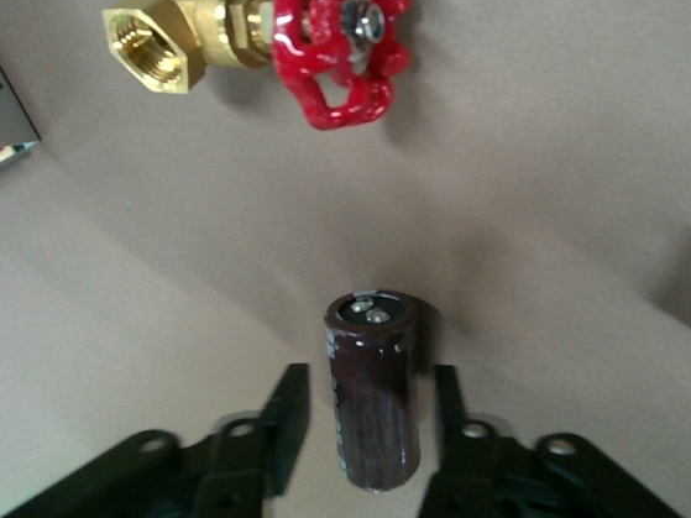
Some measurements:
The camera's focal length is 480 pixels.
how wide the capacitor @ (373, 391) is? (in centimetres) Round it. About 3 cm.
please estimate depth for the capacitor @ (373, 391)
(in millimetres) About 145 mm.
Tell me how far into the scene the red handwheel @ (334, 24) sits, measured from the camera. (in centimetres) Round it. About 10 cm.
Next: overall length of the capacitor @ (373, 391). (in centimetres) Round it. About 7 cm.
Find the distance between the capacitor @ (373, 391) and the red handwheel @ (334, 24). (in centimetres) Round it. About 10 cm.
